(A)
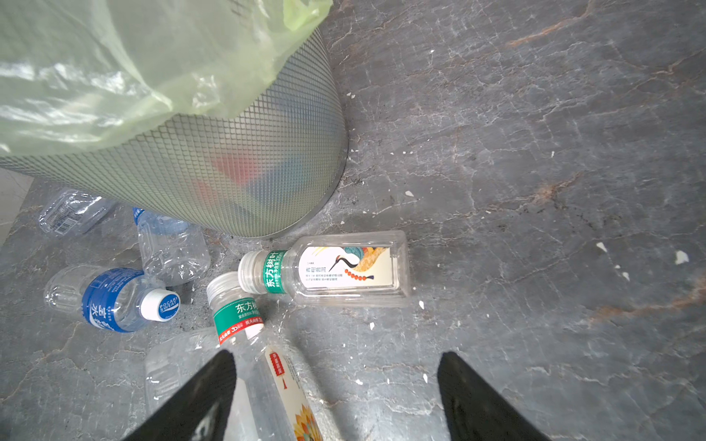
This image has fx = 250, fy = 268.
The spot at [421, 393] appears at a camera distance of 21.2 cm.
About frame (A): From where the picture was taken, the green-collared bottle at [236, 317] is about 23.2 cm away.
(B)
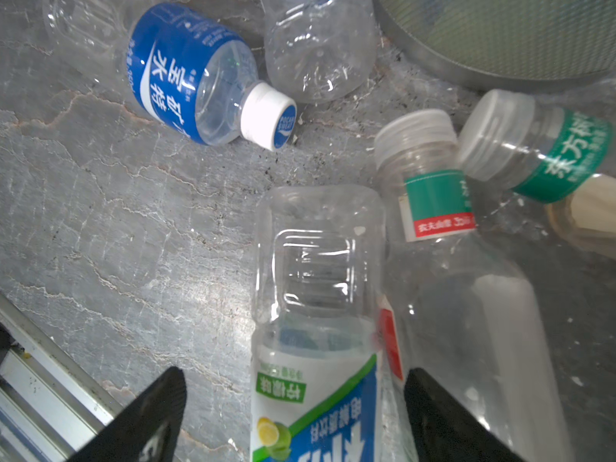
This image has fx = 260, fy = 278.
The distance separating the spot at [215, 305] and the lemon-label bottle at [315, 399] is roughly 10.3 cm.
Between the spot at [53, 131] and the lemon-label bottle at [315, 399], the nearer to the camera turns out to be the lemon-label bottle at [315, 399].
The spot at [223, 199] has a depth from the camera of 18.9 cm.
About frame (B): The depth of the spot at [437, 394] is 7.8 cm.
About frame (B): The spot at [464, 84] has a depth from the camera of 17.1 cm.
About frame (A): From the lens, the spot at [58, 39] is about 7.1 cm away.
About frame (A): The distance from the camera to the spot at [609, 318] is 19.2 cm.
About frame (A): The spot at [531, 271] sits 21.4 cm from the camera.
